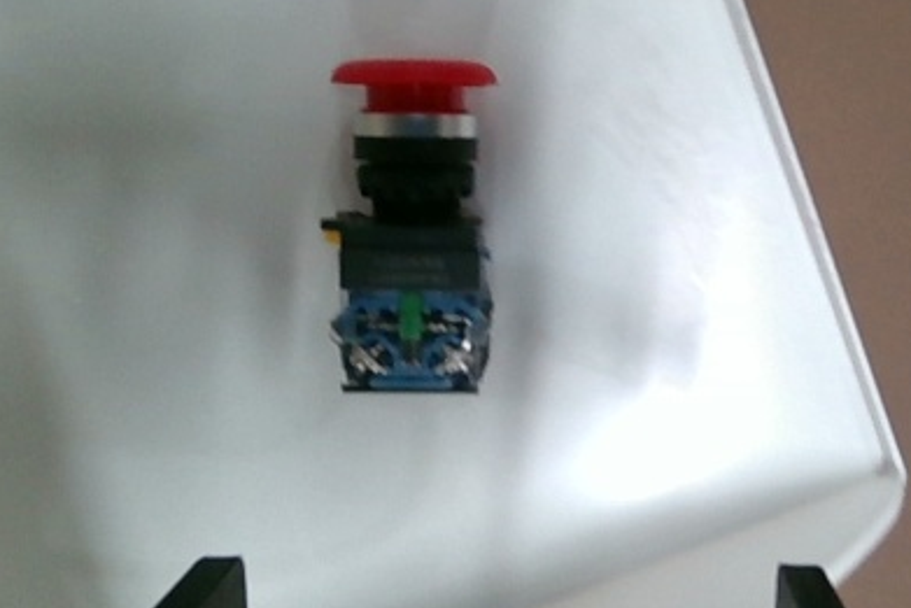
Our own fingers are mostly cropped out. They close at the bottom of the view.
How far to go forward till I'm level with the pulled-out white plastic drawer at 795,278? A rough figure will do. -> ~8 cm
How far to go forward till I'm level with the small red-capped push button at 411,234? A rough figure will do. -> ~5 cm
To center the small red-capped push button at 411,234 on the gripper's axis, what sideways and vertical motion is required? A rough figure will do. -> Left 3 cm / up 6 cm
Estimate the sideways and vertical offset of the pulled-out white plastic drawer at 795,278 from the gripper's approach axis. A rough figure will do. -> Right 7 cm / up 4 cm
